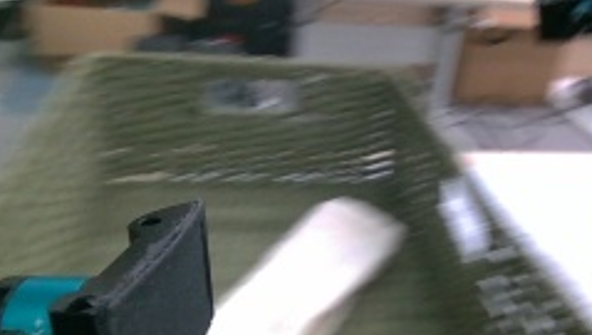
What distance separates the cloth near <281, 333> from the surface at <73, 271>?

6.0 in

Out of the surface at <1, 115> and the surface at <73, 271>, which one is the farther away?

the surface at <1, 115>

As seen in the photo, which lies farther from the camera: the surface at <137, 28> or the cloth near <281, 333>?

the surface at <137, 28>

